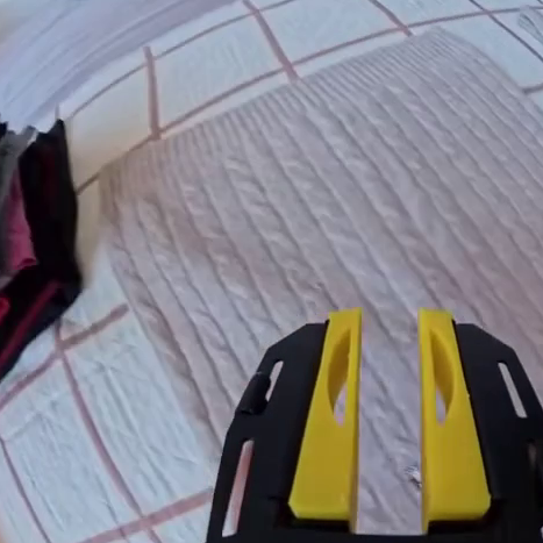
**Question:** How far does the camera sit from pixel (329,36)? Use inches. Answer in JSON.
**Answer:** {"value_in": 16.3}

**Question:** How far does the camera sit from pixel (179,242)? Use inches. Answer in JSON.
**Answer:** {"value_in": 12.8}

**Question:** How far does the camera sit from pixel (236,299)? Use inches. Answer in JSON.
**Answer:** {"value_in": 11.4}

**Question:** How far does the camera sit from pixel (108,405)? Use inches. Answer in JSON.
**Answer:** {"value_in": 11.8}

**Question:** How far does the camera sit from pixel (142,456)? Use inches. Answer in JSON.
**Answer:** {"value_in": 10.8}

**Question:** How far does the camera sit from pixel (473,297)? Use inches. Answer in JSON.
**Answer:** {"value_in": 9.3}

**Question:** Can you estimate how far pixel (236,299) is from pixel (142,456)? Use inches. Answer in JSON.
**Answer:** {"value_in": 6.9}

